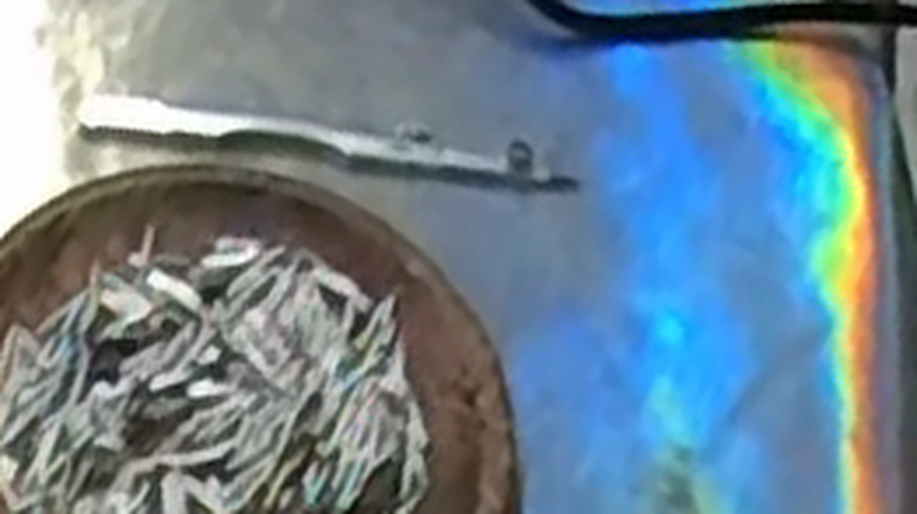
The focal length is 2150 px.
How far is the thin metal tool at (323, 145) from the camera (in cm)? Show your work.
Opposite edges: (74, 119), (573, 177)
Physical size parallel to the image plane ≈ 11.2 cm
Size in the image = √((573 - 74)² + (177 - 119)²) = 502 px
Distance = focal length × physical size / size in the image = 2150 × 11.2 / 502 = 48.0 cm
